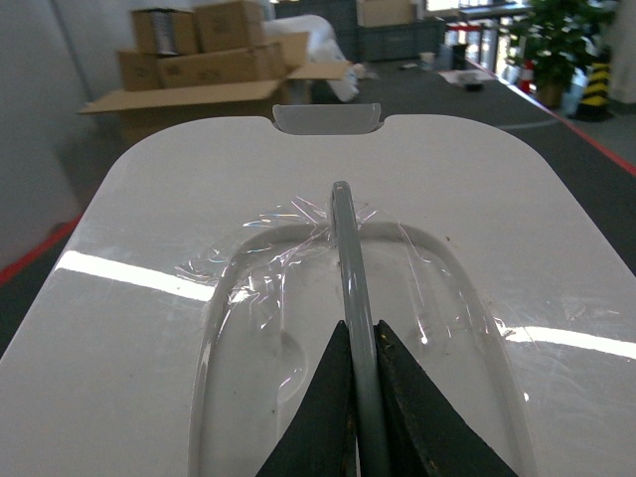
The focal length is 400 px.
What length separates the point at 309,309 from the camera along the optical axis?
0.141m

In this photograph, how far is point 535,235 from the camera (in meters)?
0.166

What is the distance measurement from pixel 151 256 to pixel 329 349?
0.331 ft

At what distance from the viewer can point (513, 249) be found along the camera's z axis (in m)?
0.158

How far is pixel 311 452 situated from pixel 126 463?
0.072m

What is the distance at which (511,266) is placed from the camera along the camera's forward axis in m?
0.151

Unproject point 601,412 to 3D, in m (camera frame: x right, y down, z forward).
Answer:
(0.078, 0.047, 0.111)

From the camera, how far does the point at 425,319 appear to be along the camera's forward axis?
13.7cm

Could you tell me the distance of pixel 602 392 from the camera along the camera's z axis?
0.378 ft

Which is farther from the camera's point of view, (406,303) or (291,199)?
(291,199)

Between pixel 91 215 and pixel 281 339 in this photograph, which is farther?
pixel 91 215

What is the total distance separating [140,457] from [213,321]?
44 millimetres

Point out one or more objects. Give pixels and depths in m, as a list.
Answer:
- lid (260,343): 0.131 m

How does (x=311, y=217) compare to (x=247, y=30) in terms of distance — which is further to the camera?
(x=247, y=30)

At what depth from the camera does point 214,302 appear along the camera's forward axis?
0.140 m

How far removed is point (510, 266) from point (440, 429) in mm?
103

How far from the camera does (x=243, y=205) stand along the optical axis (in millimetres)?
178

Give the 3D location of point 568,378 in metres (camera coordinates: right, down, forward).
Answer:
(0.073, 0.039, 0.118)
